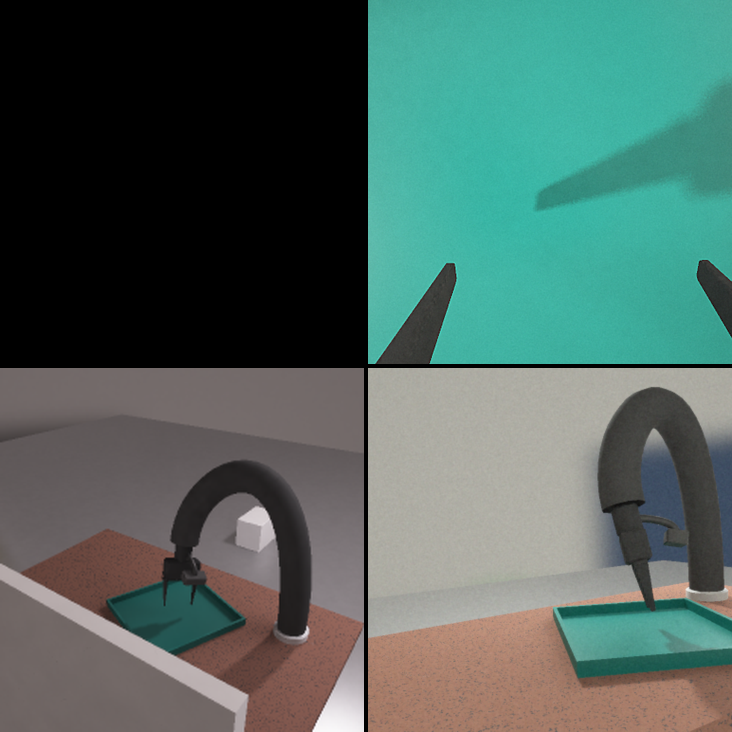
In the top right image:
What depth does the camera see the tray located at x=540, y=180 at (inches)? Approximately 5.6 inches.
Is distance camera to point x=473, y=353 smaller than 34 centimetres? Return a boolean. True
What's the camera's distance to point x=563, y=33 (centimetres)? Approximately 13.5 centimetres.
